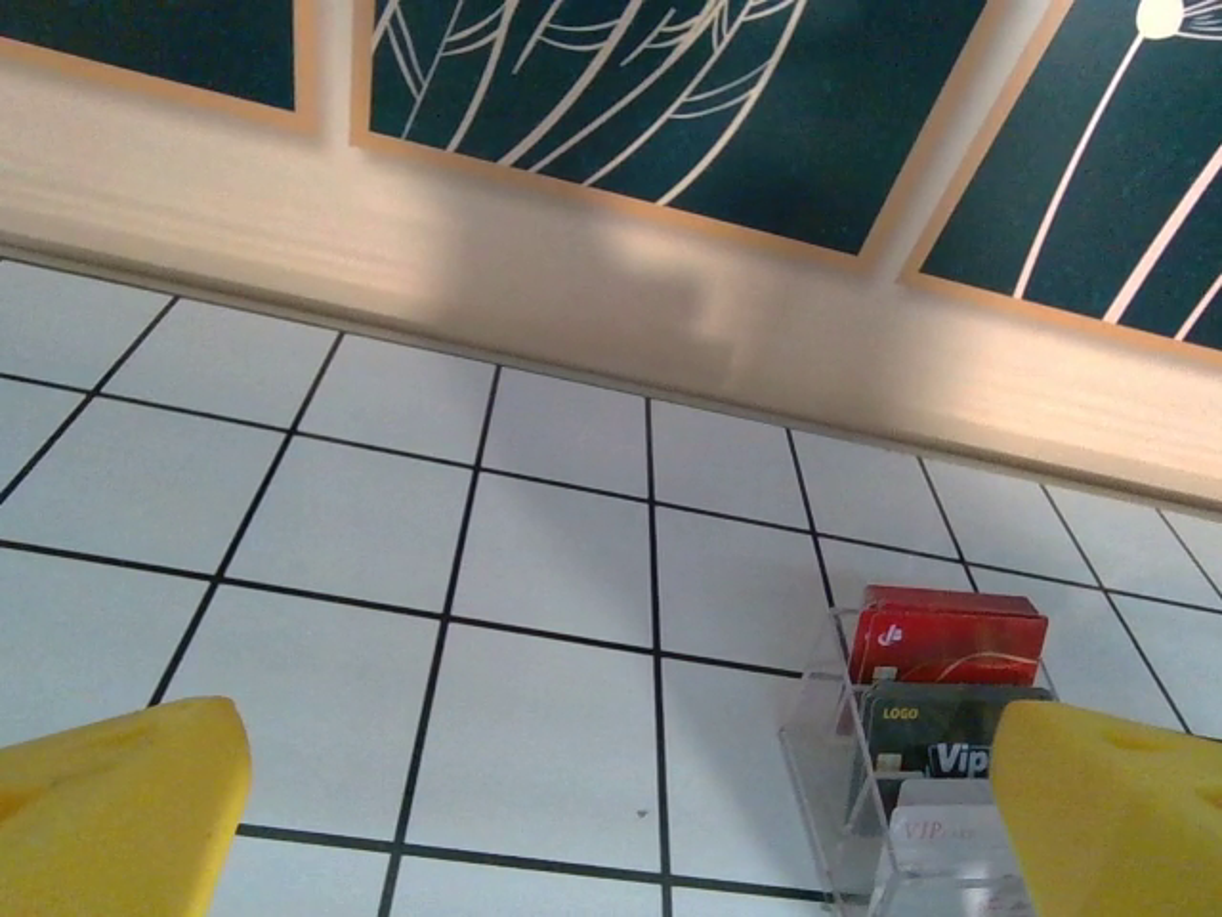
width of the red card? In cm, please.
3.8 centimeters
